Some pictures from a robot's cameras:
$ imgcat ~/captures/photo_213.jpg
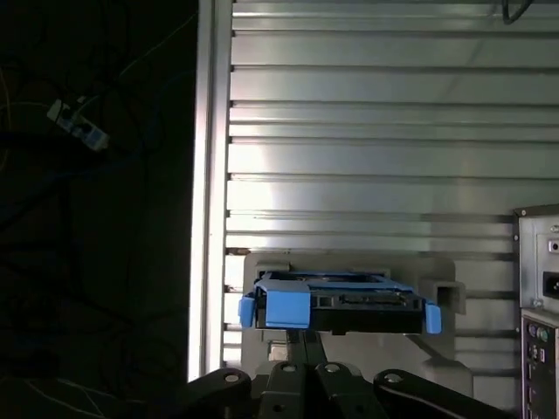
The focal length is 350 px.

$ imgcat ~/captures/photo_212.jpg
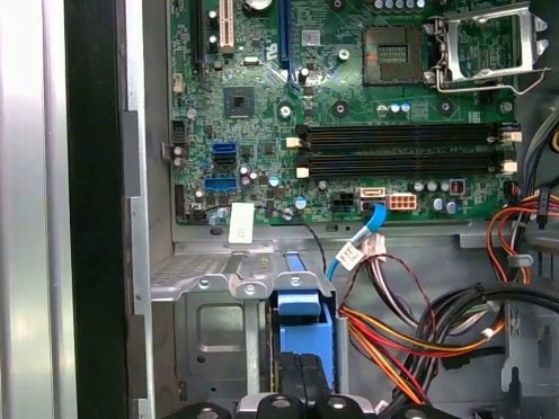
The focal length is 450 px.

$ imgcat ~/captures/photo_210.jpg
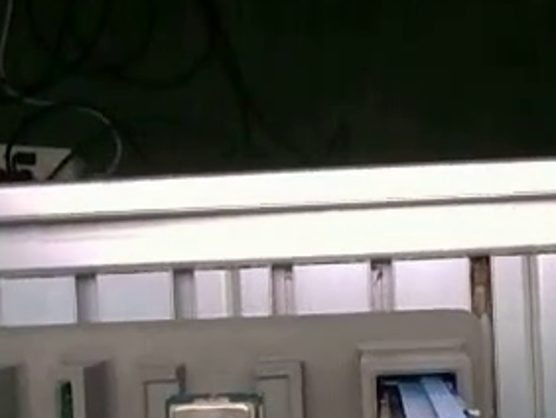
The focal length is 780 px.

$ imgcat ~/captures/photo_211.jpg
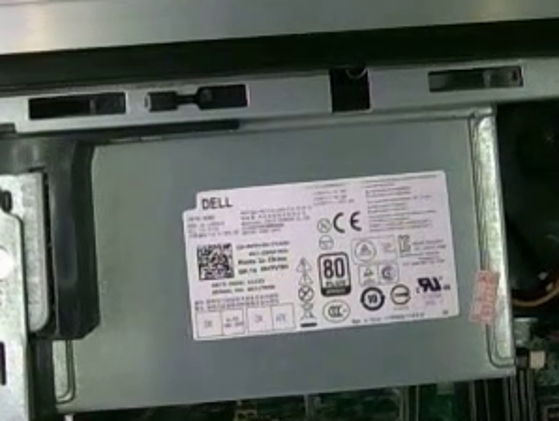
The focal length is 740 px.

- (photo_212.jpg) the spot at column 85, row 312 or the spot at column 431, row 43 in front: spot at column 85, row 312
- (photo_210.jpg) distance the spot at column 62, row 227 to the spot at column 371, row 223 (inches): 4.9
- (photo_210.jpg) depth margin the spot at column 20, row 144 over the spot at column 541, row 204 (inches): 36.0
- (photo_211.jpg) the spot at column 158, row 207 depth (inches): 8.4
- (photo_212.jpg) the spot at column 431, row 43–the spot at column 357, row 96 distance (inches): 2.5
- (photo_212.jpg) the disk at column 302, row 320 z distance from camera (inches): 7.2
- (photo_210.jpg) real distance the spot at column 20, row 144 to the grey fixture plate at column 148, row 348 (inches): 38.3
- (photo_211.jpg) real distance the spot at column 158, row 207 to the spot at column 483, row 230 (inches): 3.7
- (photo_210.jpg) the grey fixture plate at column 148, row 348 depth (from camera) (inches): 12.2
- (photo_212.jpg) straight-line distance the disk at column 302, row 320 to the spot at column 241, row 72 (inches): 7.8
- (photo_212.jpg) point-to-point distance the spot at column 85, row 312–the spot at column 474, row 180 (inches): 10.7
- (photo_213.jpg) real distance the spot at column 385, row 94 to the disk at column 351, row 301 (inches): 9.9
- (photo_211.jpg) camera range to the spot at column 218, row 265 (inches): 8.4
